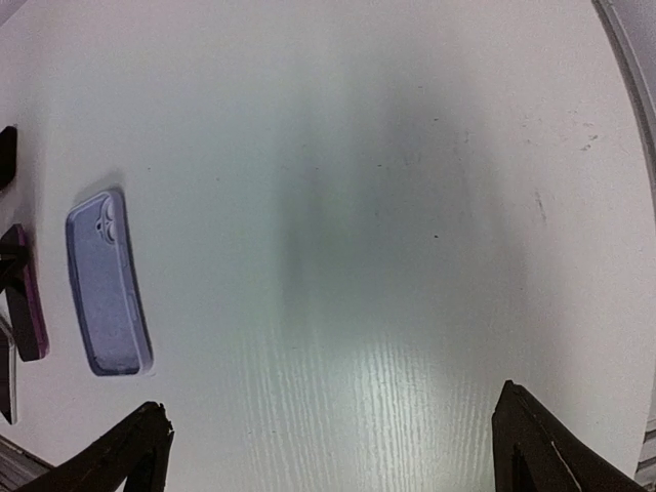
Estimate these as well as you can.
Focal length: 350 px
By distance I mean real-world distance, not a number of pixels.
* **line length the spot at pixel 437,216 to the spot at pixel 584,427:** 18 cm.
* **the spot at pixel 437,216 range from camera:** 20 cm.
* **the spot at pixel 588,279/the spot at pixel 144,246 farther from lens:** The spot at pixel 144,246.
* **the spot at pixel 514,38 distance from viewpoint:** 19 cm.
